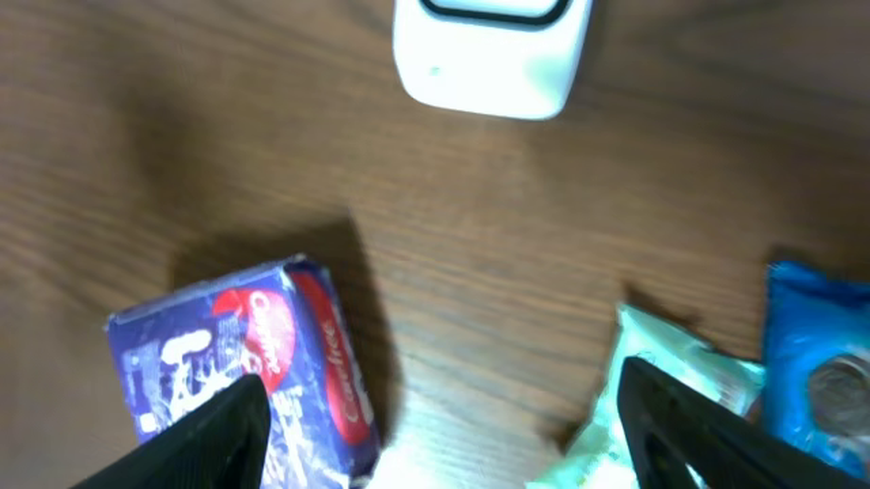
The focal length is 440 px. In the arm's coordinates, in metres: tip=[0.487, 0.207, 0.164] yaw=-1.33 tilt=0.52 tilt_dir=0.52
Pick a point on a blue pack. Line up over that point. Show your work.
Blue pack: pixel (817, 337)
Where the gripper would land: (478, 321)
Offset right in the image ≈ 0.166 m
Offset up in the image ≈ -0.002 m
Image right, in the arm's axes = (cos(yaw), sin(yaw)) = (cos(-1.33), sin(-1.33)) = (0.238, -0.971)
Image up, in the arm's axes = (-sin(yaw), cos(yaw)) = (0.971, 0.238)
Move = offset right × image right + offset up × image up = 0.166 × (0.238, -0.971) + (-0.002) × (0.971, 0.238) = (0.038, -0.162) m
Target = tip + move = (0.487, 0.207) + (0.038, -0.162) = (0.525, 0.045) m
Length of the move = √(0.038² + (-0.162)²) = 0.166 m
Lined up already (within 0.02 m)? 0.166 ≥ 0.02, so no
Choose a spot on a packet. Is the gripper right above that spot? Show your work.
Packet: pixel (726, 378)
Where the gripper would land: (478, 321)
Offset right in the image ≈ 0.128 m
Offset up in the image ≈ -0.024 m
Image right, in the arm's axes = (cos(yaw), sin(yaw)) = (cos(-1.33), sin(-1.33)) = (0.238, -0.971)
Image up, in the arm's axes = (-sin(yaw), cos(yaw)) = (0.971, 0.238)
Move = offset right × image right + offset up × image up = 0.128 × (0.238, -0.971) + (-0.024) × (0.971, 0.238) = (0.007, -0.130) m
Target = tip + move = (0.487, 0.207) + (0.007, -0.130) = (0.494, 0.077) m
Length of the move = √(0.007² + (-0.130)²) = 0.130 m
Lined up (within 0.02 m)? 0.130 ≥ 0.02, so no
